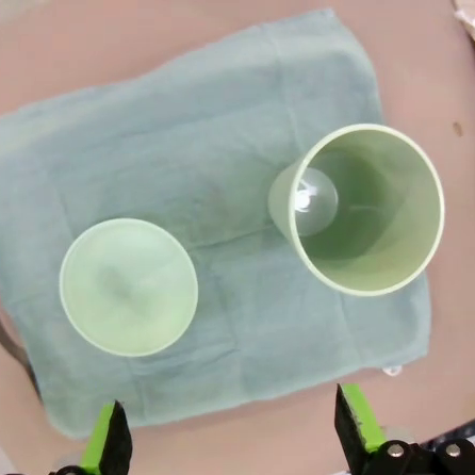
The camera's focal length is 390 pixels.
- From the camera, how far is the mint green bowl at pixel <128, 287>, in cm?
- 33.0 cm
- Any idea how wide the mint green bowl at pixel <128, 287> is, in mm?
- 118 mm
